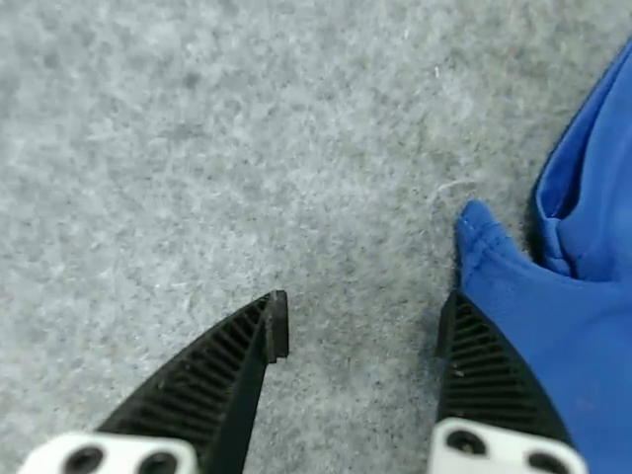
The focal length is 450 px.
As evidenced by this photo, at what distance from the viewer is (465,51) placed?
0.425ft

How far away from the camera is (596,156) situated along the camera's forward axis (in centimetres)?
13.6

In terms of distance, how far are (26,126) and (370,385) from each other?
0.13 metres

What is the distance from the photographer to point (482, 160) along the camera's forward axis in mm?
137

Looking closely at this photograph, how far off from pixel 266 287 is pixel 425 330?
54 millimetres

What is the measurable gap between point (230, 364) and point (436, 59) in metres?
0.10

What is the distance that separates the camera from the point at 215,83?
0.12 m

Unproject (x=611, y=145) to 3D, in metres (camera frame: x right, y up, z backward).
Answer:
(0.093, 0.026, -0.136)

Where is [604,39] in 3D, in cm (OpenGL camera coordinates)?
(8.9, 5.7, -13.3)

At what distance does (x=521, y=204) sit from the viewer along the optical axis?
0.14 metres

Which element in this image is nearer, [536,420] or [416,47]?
[536,420]

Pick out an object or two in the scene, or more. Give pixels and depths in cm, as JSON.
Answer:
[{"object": "grey table", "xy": [197, 148], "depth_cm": 12.7}]

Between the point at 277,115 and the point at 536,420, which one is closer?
the point at 536,420

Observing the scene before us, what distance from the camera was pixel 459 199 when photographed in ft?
0.46

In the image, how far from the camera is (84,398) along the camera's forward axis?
0.455 ft

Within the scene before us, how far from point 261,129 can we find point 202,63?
0.91 inches

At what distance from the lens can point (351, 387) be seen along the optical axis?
0.487 feet

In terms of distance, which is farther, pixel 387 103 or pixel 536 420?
pixel 387 103
